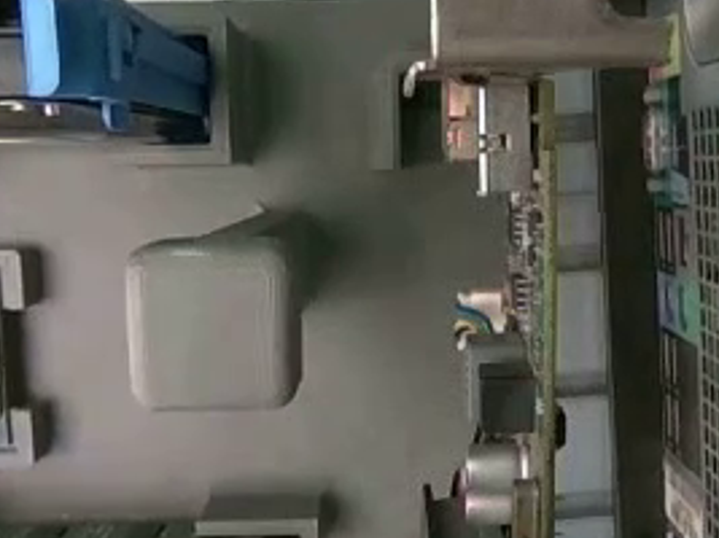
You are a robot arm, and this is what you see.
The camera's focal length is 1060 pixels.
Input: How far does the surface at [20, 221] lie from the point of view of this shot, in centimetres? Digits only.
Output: 32.5
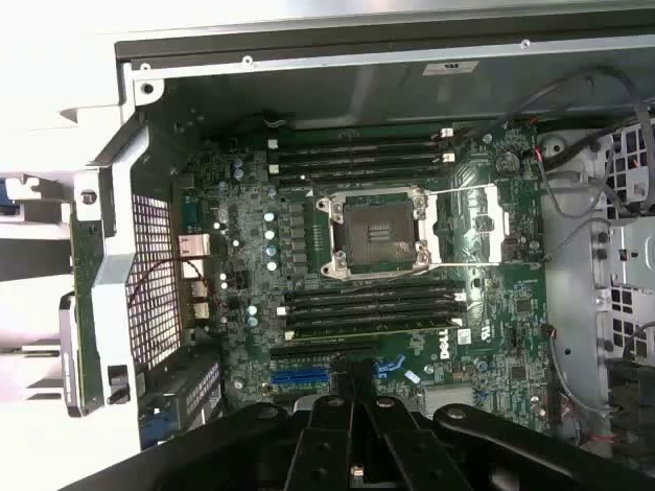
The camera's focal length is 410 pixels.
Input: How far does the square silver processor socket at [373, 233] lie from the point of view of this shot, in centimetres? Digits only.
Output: 35.0
